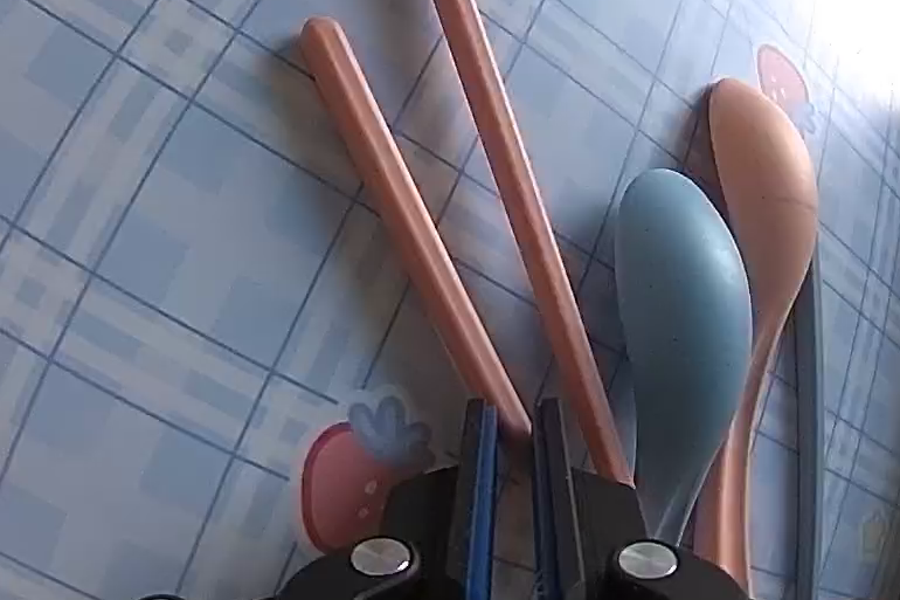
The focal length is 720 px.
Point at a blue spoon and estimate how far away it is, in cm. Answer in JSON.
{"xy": [686, 314], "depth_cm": 13.4}
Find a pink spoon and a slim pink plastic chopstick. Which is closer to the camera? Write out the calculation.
Pink spoon: pixel (763, 166), depth ≈ 16.6 cm
Slim pink plastic chopstick: pixel (329, 55), depth ≈ 12.3 cm
Depths: 12.3 < 16.6
Closer to the camera: slim pink plastic chopstick
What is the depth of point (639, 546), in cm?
8.3
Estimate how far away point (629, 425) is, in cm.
15.3
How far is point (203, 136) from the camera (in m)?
0.116
